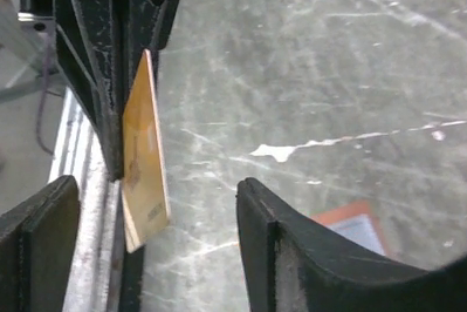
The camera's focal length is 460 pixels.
The straight-line distance between the gripper tips and the orange VIP card seen at column 146, row 210 is 18 mm.
